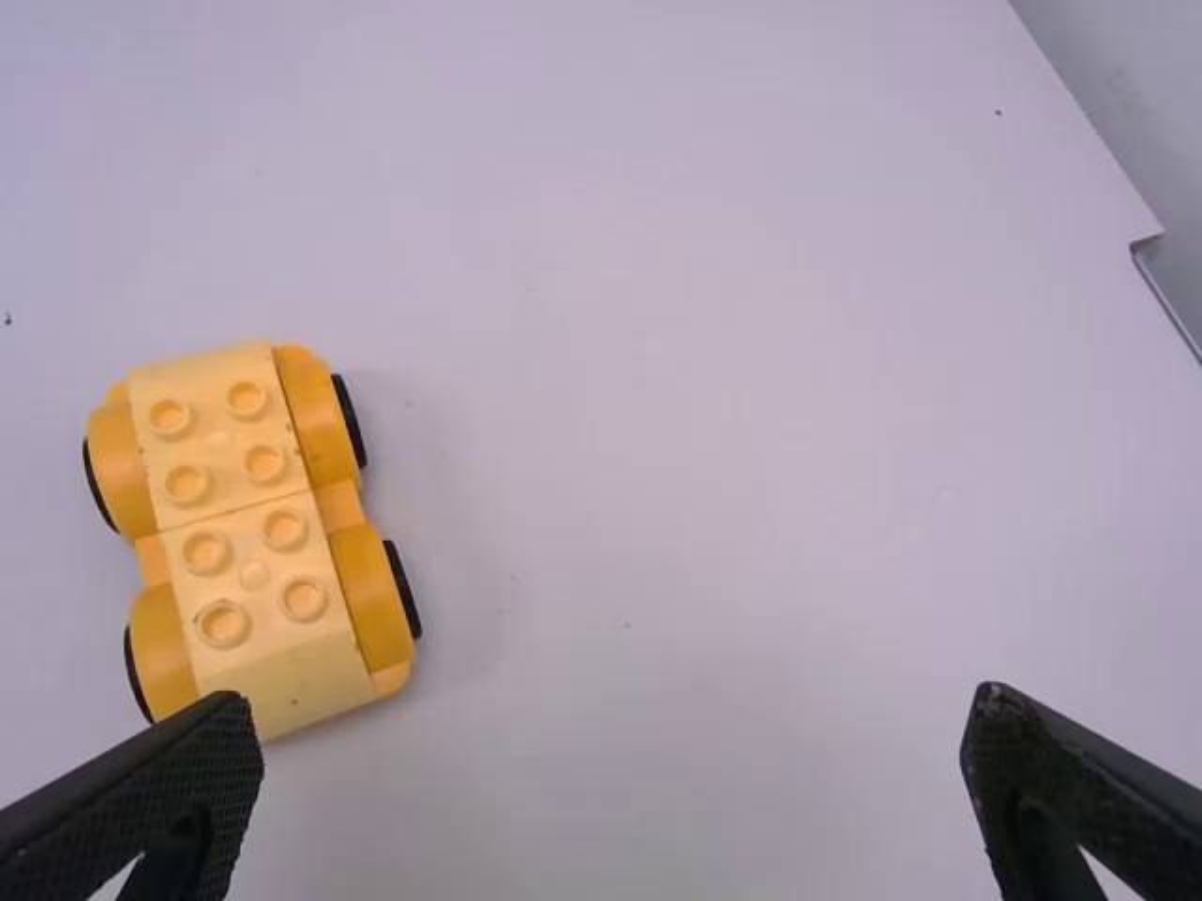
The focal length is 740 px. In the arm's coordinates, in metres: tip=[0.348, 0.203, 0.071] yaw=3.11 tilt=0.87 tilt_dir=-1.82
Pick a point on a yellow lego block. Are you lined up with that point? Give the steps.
Yellow lego block: pixel (218, 445)
Where the gripper would land if lowered straight down: (509, 745)
Gap right in the image: about -0.072 m
Gap up in the image: about 0.061 m
Image right, in the arm's axes = (cos(yaw), sin(yaw)) = (cos(3.11), sin(3.11)) = (-1.000, 0.032)
Image up, in the arm's axes = (-sin(yaw), cos(yaw)) = (-0.032, -1.000)
Move = gap right * image right + gap up * image up = -0.072 * (-1.000, 0.032) + 0.061 * (-0.032, -1.000) = (0.070, -0.063) m
New position = tip + move = (0.348, 0.203) + (0.070, -0.063) = (0.418, 0.140) m
Length of the move = sqrt(0.070^2 + (-0.063)^2) = 0.094 m
Lined up (within 0.02 m)? 0.094 >= 0.02, so no
